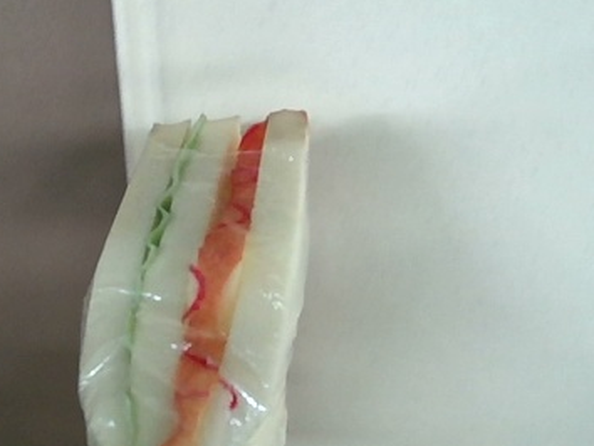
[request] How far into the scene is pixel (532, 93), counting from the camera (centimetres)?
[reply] Around 20.5 centimetres
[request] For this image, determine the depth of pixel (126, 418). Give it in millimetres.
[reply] Around 135 millimetres
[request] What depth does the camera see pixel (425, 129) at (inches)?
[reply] Around 8.3 inches
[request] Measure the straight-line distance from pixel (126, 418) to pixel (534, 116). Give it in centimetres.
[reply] Around 14.9 centimetres
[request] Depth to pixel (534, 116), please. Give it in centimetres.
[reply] Around 20.7 centimetres
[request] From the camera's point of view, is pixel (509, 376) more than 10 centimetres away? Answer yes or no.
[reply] Yes
